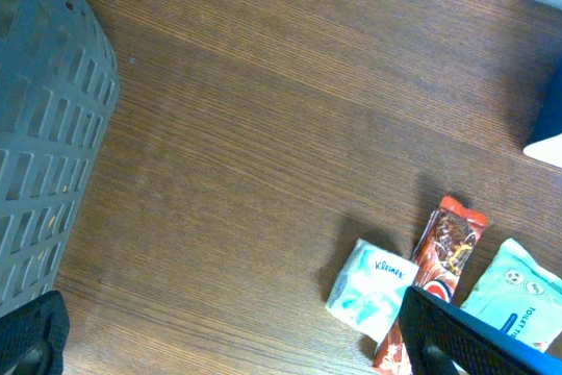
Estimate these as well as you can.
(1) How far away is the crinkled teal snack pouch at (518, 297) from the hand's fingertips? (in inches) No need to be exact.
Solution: 12 in.
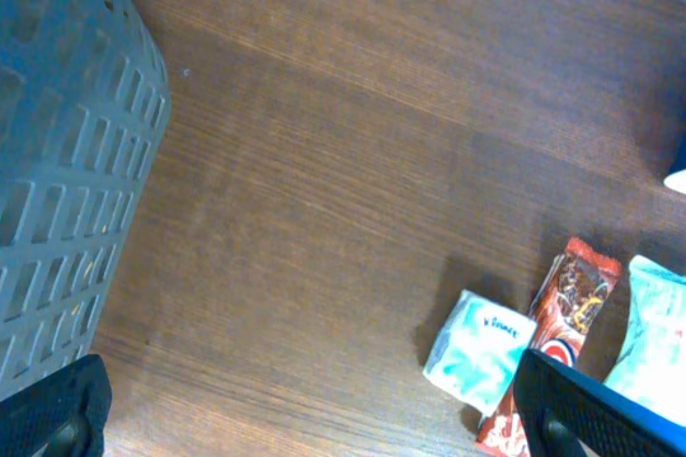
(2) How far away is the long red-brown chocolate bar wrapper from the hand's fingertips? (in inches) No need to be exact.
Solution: 11 in.
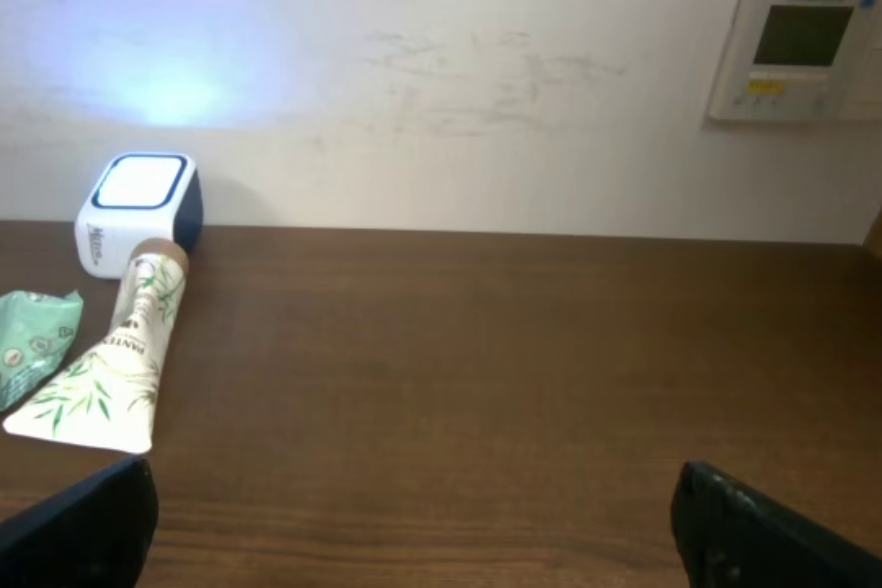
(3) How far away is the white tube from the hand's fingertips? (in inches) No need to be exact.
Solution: 11 in.
